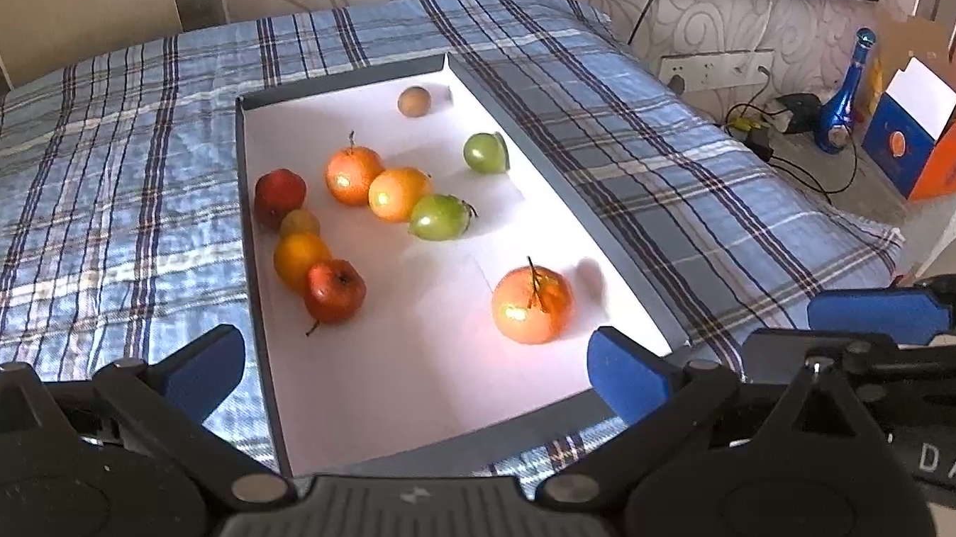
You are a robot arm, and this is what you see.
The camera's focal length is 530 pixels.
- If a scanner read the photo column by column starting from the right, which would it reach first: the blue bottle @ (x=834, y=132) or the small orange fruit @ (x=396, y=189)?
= the blue bottle
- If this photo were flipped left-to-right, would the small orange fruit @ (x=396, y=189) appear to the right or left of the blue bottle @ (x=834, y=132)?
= right
